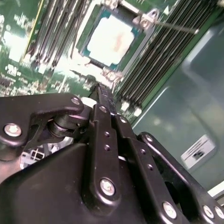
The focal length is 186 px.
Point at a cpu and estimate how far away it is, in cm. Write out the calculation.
Pixel: (110, 38)
Edge pixels: (93, 31), (126, 50)
Apparent span = sqrt((126 - 93)**2 + (50 - 31)**2) = 38 px
Actual span ~ 4.4 cm
Distance = focal length * actual span / apparent span = 186 * 4.4 / 38 = 21.5 cm
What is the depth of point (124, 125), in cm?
12.3
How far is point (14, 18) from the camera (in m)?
0.21
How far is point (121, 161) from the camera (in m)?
0.10
